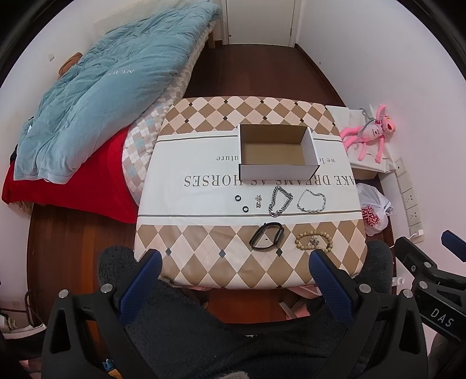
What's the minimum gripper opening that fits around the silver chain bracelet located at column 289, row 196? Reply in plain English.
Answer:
The real-world width of the silver chain bracelet located at column 289, row 196 is close to 4.1 cm.
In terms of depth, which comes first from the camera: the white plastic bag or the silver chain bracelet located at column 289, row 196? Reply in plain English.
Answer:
Looking at the white plastic bag and the silver chain bracelet located at column 289, row 196, what sits nearer the lens is the silver chain bracelet.
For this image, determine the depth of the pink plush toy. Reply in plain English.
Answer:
The distance from the camera to the pink plush toy comes out to 76.8 cm.
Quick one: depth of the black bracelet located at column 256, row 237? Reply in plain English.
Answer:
Along the camera's viewing axis, the black bracelet located at column 256, row 237 is 37.1 cm out.
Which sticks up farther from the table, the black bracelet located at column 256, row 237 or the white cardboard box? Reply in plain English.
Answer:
The one that's taller is the white cardboard box.
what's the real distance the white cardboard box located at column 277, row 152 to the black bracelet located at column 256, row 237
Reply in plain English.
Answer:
The Euclidean distance from the white cardboard box located at column 277, row 152 to the black bracelet located at column 256, row 237 measures 22.9 cm.
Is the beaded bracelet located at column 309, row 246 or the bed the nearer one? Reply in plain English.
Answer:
Of the bed and the beaded bracelet located at column 309, row 246, the one nearer the lens is the beaded bracelet.
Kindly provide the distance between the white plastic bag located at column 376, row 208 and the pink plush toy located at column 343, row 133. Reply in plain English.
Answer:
Taking depth into account, the white plastic bag located at column 376, row 208 and the pink plush toy located at column 343, row 133 are 41.4 cm apart.
